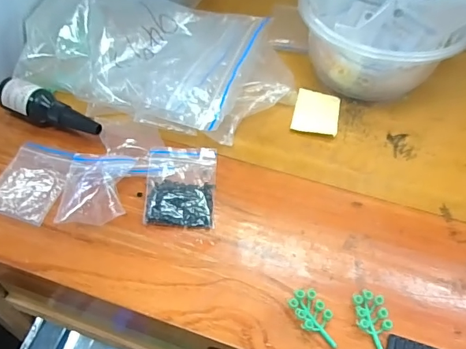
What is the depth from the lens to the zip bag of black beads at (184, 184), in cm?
30.8
